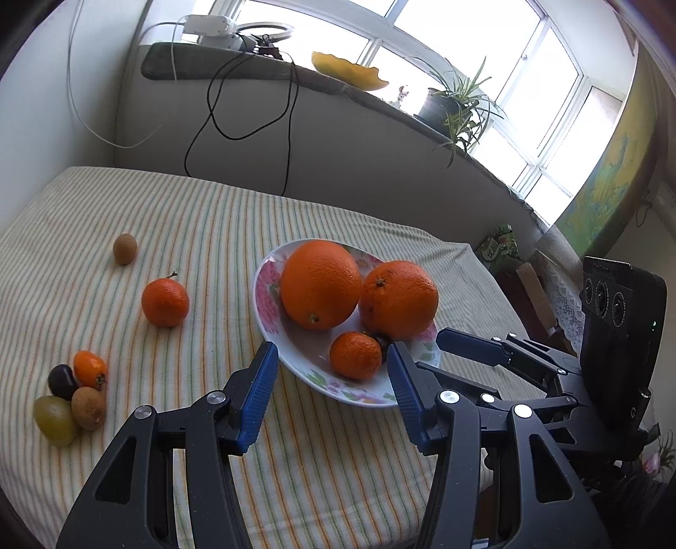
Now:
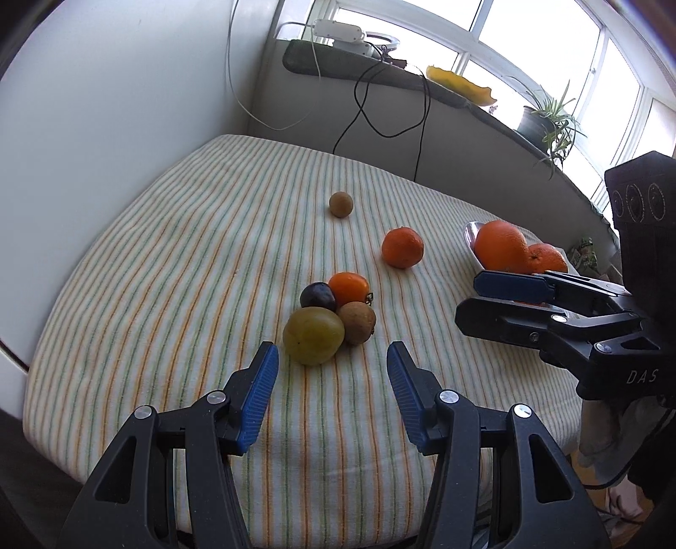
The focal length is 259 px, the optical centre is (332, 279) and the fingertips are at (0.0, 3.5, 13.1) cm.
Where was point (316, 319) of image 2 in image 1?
[44, 409]
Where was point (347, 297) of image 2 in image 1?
[82, 379]
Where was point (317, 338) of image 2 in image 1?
[50, 427]
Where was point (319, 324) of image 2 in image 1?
[46, 414]
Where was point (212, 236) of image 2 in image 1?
[13, 310]
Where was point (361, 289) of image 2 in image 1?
[91, 370]
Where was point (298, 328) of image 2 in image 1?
[37, 415]
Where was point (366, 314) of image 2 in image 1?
[84, 405]
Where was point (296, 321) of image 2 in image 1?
[36, 408]
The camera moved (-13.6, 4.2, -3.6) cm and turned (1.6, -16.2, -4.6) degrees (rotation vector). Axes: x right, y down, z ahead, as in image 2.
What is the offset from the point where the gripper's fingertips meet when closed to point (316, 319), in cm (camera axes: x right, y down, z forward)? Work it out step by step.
Same point in image 1: (44, 409)
Lens distortion: too large to triangulate
Depth by eye: about 13.2 cm
Right of the camera = (x - centre x) * depth / focal length = (316 - 332) * 13.2 / 259 = -0.8 cm
Down from the camera = (y - centre y) * depth / focal length = (319 - 279) * 13.2 / 259 = 2.0 cm
From the fingertips = (right, down, depth) - fingertips = (-0.8, 2.0, 13.2) - (0.0, 3.5, 13.1) = (-0.8, -1.5, 0.1) cm
Between the fingers? maybe
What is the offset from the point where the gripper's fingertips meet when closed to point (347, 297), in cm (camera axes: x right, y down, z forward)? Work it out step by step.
Same point in image 1: (82, 379)
Lens distortion: too large to triangulate
Depth by eye: about 16.4 cm
Right of the camera = (x - centre x) * depth / focal length = (347 - 332) * 16.4 / 259 = 0.9 cm
Down from the camera = (y - centre y) * depth / focal length = (297 - 279) * 16.4 / 259 = 1.1 cm
From the fingertips = (right, down, depth) - fingertips = (0.9, 1.1, 16.4) - (0.0, 3.5, 13.1) = (0.9, -2.4, 3.3) cm
Between the fingers? no
